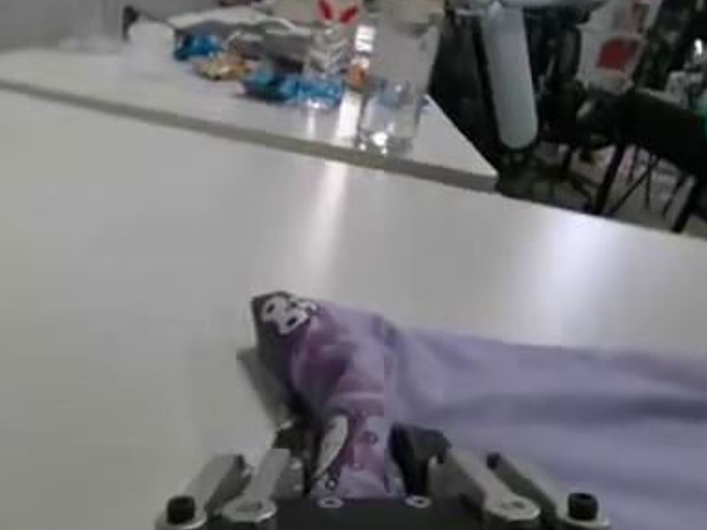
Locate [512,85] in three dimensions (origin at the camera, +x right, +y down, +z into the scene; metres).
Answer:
(0.547, -0.617, 2.167)

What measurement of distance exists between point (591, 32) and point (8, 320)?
5447 mm

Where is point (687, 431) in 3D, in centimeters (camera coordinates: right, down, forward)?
(15.8, 7.9, 29.1)

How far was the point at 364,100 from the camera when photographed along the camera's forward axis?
680 mm

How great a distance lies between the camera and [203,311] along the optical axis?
0.960 ft

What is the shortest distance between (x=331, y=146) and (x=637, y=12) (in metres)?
5.071

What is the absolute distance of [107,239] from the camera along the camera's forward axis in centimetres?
33.9

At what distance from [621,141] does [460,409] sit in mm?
3047

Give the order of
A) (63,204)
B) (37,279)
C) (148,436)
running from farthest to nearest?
(63,204), (37,279), (148,436)

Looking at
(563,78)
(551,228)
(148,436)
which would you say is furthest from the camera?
(563,78)

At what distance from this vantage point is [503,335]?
33.8 cm

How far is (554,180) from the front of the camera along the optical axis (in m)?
4.002

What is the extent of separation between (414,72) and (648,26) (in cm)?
506.7

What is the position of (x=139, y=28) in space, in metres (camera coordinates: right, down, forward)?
(-0.403, -0.441, 1.141)

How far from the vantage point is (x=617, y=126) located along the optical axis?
3030mm

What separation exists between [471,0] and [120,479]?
192.9 cm

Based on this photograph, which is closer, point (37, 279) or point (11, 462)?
point (11, 462)

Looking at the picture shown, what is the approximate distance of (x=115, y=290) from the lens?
0.292 m

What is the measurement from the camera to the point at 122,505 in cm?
18.2

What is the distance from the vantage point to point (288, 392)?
26.3 centimetres

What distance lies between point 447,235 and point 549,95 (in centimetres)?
353.6

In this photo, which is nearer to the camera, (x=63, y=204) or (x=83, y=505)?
(x=83, y=505)

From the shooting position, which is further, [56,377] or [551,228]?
[551,228]
